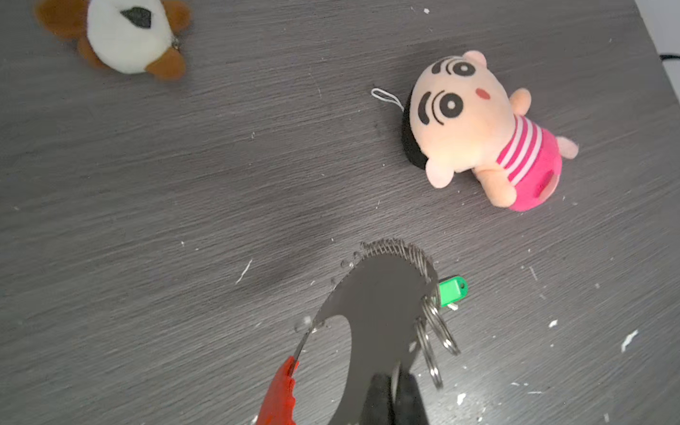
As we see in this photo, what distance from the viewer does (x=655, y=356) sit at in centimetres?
34.7

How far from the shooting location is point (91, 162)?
1.034ft

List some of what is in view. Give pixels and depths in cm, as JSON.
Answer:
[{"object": "green key tag", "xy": [452, 291], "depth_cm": 32.8}]

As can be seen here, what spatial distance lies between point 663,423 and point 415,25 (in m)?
0.546

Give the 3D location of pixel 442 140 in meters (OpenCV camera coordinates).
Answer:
(0.095, -0.062, 0.281)

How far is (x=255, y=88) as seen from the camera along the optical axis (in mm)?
348

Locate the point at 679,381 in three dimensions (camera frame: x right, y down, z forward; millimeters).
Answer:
(429, 201, 344)

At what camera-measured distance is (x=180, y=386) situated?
0.290 metres

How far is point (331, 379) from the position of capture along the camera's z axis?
0.992 feet

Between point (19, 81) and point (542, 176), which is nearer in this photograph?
point (542, 176)

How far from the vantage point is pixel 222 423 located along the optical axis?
287mm

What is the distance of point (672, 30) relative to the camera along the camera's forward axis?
0.469 meters

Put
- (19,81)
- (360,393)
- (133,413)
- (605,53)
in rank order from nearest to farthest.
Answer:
(360,393) → (133,413) → (19,81) → (605,53)

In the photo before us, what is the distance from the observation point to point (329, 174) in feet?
1.116

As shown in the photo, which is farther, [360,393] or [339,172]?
[339,172]

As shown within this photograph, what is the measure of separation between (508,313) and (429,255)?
111mm

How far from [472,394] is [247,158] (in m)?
0.319

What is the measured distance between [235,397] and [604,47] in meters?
0.638
